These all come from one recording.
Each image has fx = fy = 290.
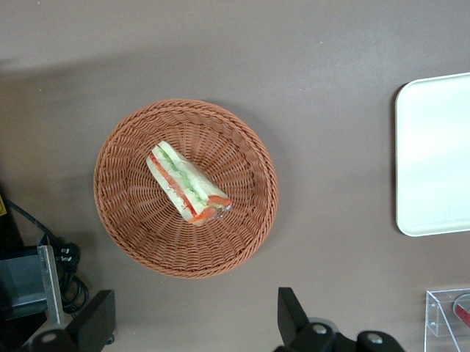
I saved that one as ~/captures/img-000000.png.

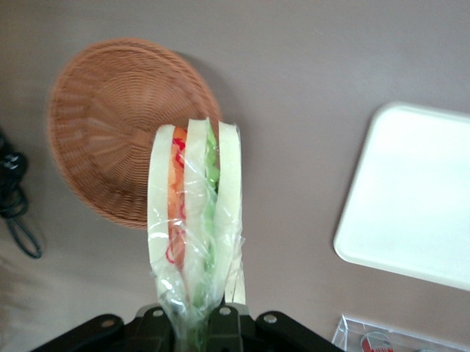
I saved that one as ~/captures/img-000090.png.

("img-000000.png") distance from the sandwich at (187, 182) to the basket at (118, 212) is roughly one hundred sixty millimetres
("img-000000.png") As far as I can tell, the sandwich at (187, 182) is four hundred three millimetres from the camera.
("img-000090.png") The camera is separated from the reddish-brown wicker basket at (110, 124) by four hundred seventy-six millimetres.
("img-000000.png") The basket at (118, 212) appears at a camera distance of four hundred eighty millimetres.
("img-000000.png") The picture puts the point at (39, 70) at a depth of four hundred sixty-three millimetres.
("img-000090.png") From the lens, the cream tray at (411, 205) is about four hundred forty-nine millimetres away.
